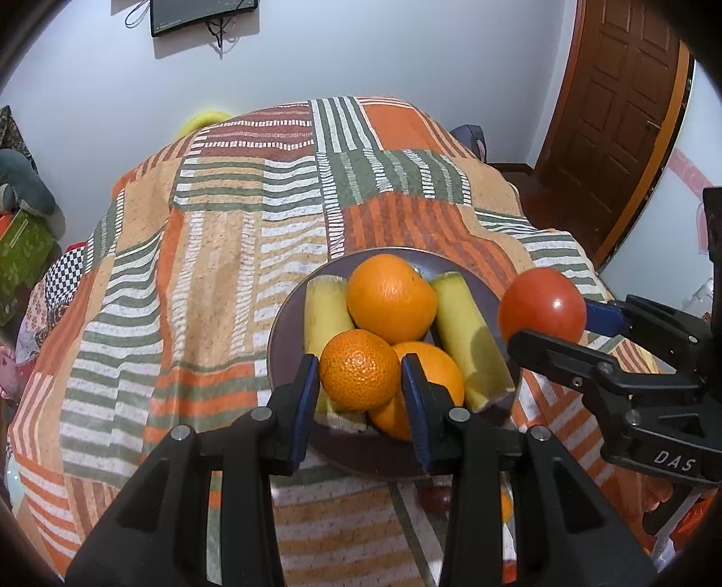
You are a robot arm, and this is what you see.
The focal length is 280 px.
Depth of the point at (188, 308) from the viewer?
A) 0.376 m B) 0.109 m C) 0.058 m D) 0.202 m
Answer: D) 0.202 m
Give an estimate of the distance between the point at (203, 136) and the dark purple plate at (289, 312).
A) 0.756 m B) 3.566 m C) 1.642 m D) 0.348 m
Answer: D) 0.348 m
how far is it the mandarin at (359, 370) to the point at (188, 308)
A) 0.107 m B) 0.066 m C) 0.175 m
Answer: C) 0.175 m
